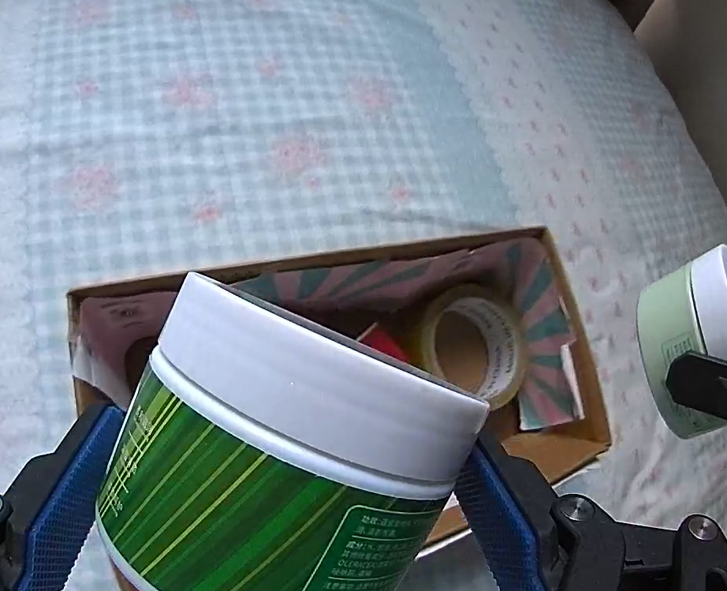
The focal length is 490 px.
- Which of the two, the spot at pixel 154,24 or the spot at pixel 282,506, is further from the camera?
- The spot at pixel 154,24
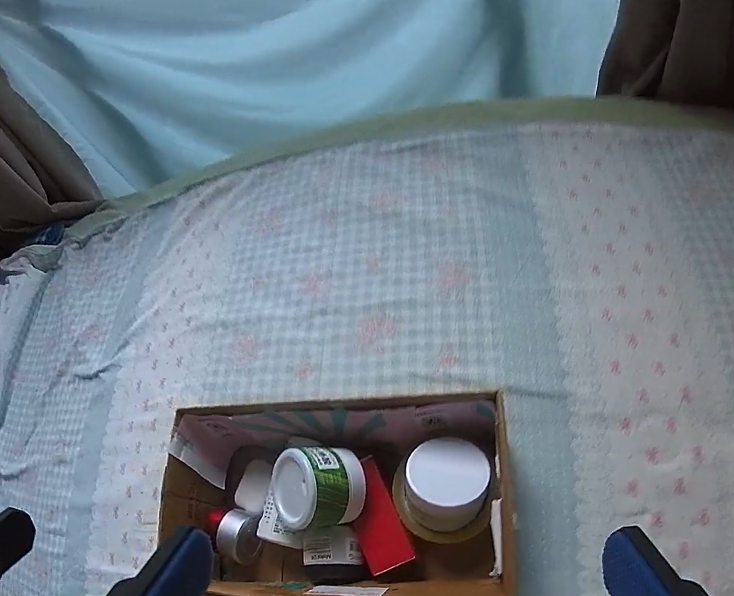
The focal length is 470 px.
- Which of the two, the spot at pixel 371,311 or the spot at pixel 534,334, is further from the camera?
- The spot at pixel 371,311
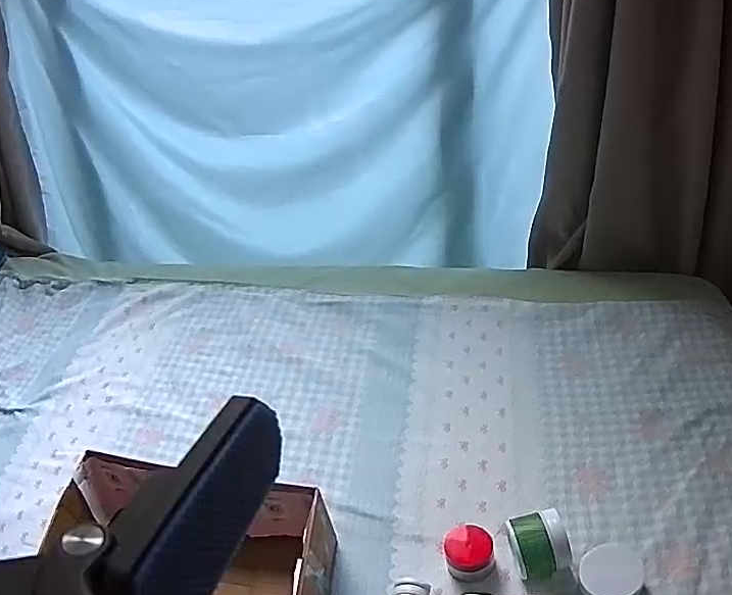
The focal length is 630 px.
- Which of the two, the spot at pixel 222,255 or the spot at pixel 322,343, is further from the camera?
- The spot at pixel 222,255
